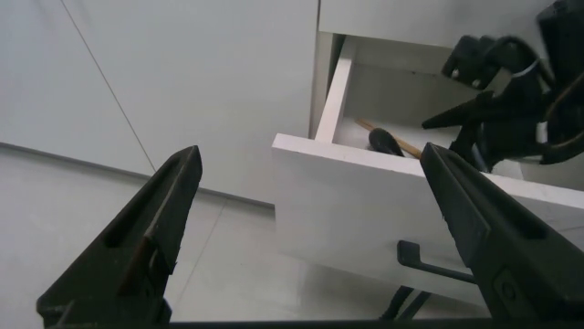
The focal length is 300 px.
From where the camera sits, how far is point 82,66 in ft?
1.807

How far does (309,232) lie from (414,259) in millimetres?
120

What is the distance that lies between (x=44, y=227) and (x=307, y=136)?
0.881 meters

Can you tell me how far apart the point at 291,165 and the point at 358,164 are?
0.059 metres

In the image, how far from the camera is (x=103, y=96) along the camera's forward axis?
600 millimetres

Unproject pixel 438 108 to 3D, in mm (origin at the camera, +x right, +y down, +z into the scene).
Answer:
(290, -121, 581)

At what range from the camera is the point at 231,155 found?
0.642 m

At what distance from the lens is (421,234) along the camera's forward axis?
306mm

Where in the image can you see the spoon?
(386, 140)

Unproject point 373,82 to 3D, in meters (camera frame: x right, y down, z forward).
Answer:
(0.176, -0.185, 0.631)

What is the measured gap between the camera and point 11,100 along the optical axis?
693 mm

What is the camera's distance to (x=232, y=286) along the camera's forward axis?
75.2 cm

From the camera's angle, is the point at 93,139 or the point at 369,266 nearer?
the point at 369,266

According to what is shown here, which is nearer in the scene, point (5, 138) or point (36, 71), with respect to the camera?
point (36, 71)

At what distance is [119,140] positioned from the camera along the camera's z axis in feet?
2.322

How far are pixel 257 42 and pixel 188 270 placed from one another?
1.987 feet

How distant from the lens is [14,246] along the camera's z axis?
2.798 feet

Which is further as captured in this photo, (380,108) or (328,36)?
(380,108)
